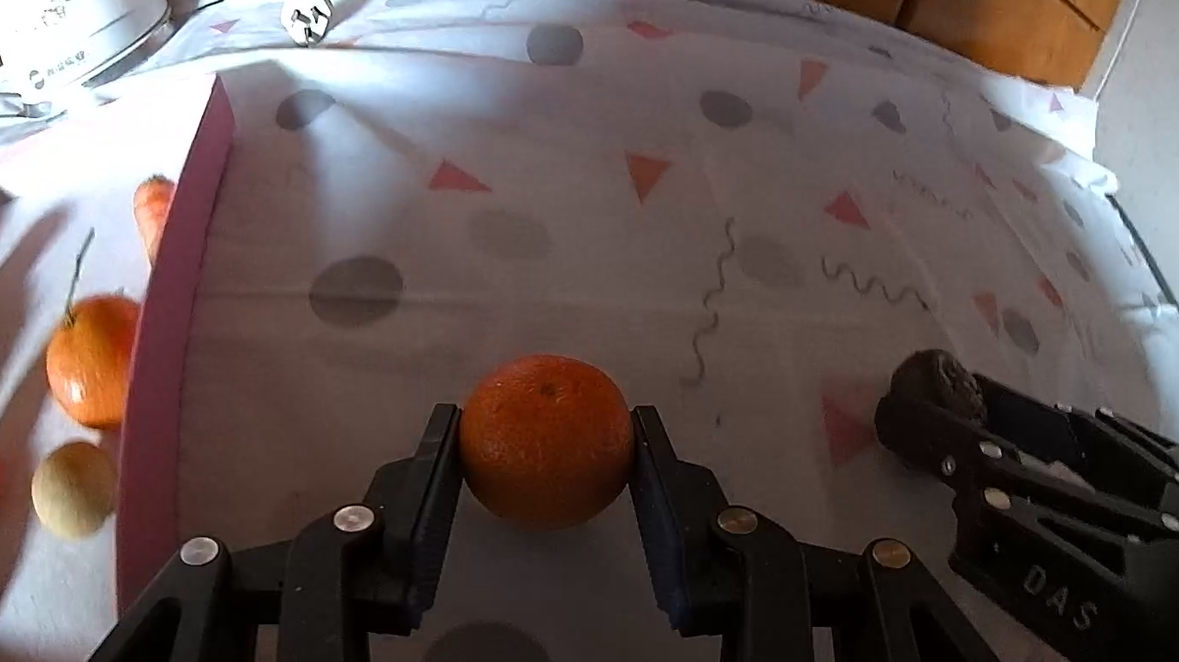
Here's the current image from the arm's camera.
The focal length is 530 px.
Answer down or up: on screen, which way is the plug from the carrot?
Up
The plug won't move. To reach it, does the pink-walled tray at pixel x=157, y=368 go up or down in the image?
Up
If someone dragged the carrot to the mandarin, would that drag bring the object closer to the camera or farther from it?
Closer
